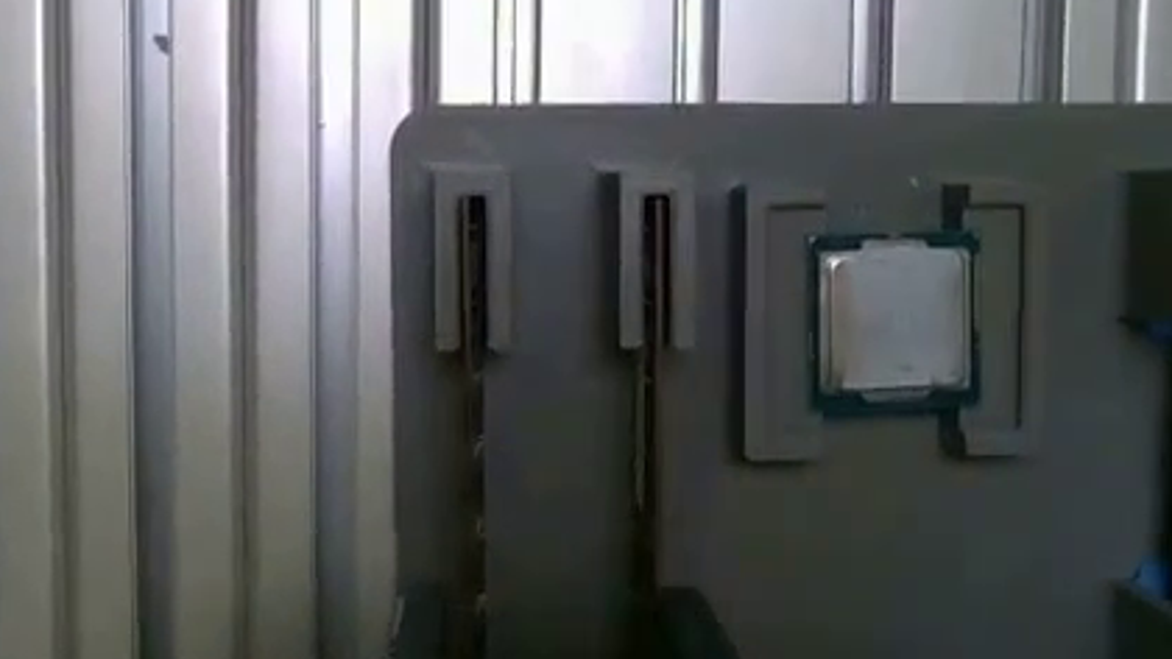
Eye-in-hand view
Q: To centre the grey parts tray located at (922, 565) in the photo, should the grey parts tray located at (922, 565) be slid left or right, as seen from the camera?
A: left
Q: To slide the grey parts tray located at (922, 565) to the horizontal centre of the photo, which way should it move, right or left?
A: left
